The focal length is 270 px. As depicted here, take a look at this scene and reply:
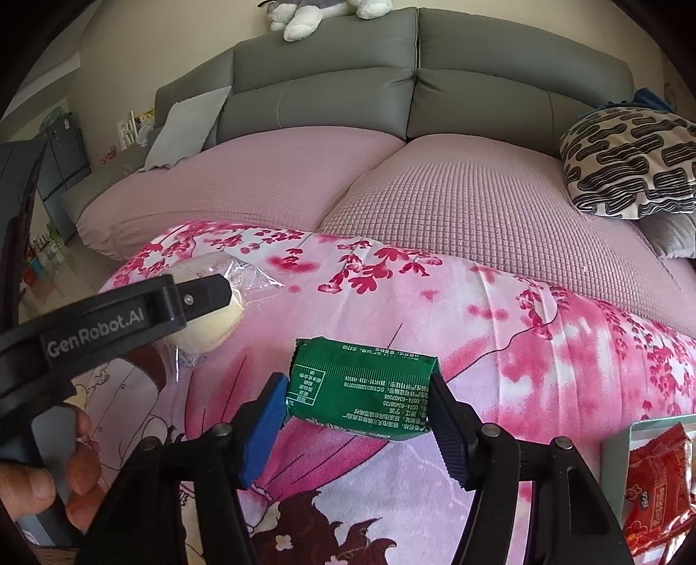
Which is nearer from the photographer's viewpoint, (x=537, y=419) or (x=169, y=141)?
(x=537, y=419)

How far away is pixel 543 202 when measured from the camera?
10.64 inches

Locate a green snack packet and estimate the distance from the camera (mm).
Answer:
[361, 386], 112 mm

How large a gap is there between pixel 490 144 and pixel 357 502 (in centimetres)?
69.0

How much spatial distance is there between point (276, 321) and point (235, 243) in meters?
0.128

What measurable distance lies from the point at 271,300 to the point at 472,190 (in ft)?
0.937

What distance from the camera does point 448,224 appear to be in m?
0.266

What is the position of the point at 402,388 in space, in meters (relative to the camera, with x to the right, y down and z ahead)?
(0.021, 0.035, 0.110)

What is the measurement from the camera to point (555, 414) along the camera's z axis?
122 mm

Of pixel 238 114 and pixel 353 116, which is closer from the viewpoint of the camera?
pixel 353 116

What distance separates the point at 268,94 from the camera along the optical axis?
694 millimetres

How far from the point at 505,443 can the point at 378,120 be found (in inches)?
32.34

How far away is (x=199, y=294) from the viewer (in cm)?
11.3

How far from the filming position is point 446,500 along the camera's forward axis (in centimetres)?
10.5

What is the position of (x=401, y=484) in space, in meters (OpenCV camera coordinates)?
(0.025, 0.092, 0.115)

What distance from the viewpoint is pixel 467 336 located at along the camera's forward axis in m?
0.167

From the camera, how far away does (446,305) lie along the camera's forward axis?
0.609ft

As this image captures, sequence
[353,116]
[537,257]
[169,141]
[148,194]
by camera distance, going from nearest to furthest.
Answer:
[537,257] < [148,194] < [353,116] < [169,141]

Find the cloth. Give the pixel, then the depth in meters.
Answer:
(500, 325), 0.169 meters

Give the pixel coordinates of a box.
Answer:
(630, 451)
